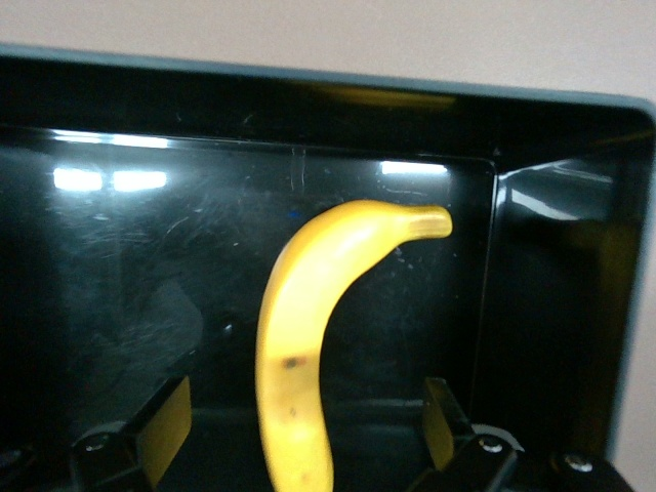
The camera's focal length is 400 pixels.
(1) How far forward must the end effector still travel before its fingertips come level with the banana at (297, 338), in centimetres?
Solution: Only counting the approach direction, the banana at (297, 338) is forward of the fingertip plane by 3.0 cm.
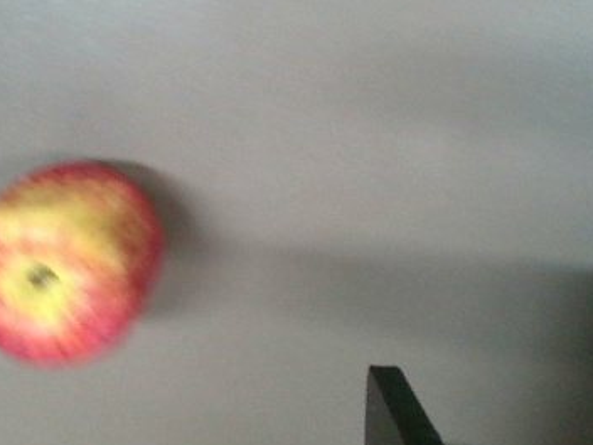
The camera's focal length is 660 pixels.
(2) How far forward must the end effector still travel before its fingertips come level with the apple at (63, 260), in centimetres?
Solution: Only counting the approach direction, the apple at (63, 260) is forward of the fingertip plane by 6.5 cm.
